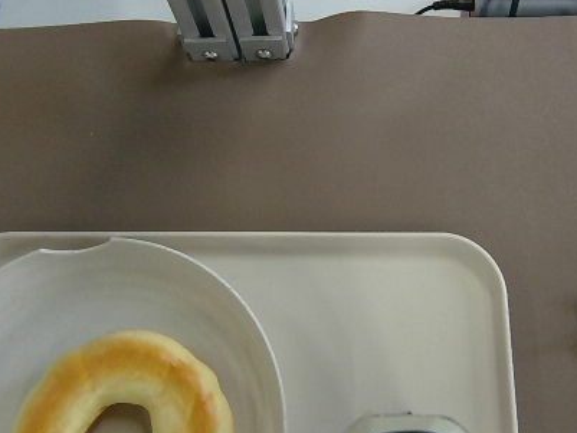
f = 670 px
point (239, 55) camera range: 41.7 centimetres
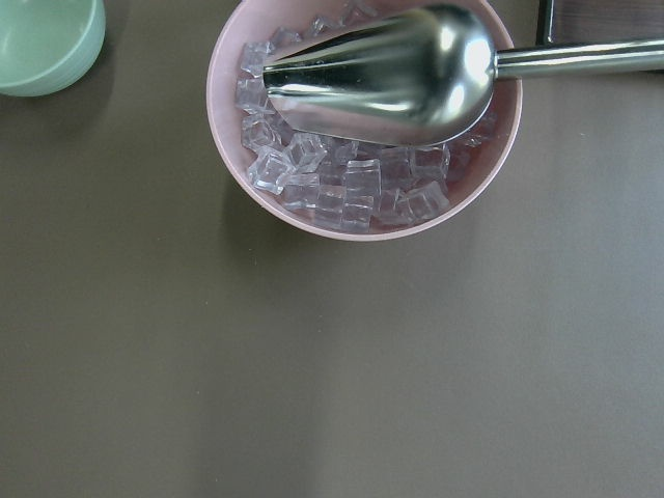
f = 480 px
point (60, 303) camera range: 38.3 centimetres
